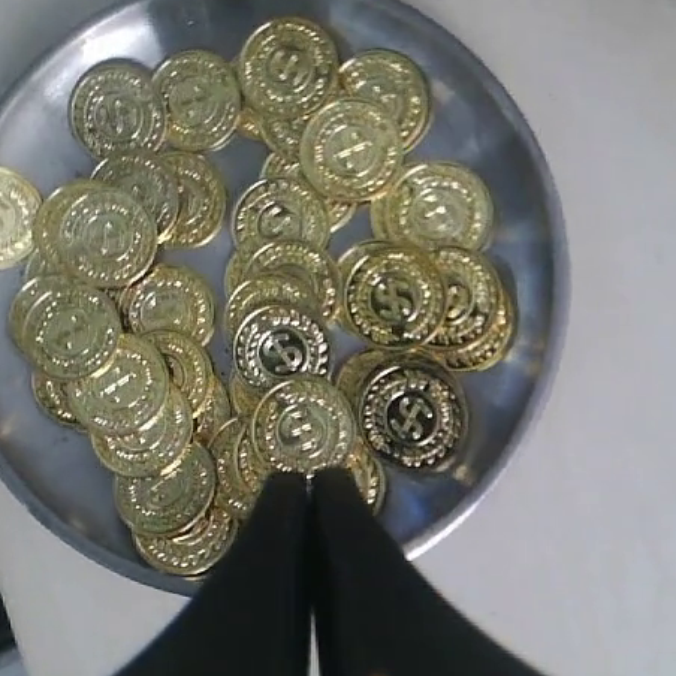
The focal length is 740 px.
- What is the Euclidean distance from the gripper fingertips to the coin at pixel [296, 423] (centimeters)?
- About 11.6 cm straight-line.
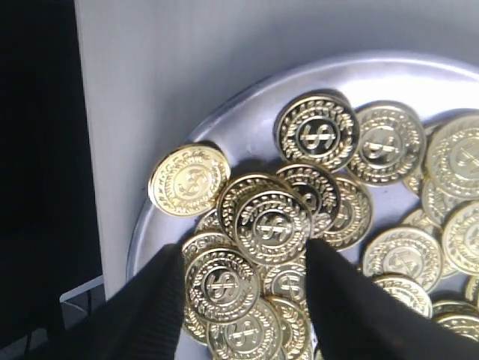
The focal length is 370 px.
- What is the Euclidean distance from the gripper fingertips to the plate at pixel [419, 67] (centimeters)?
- About 9.8 cm straight-line.
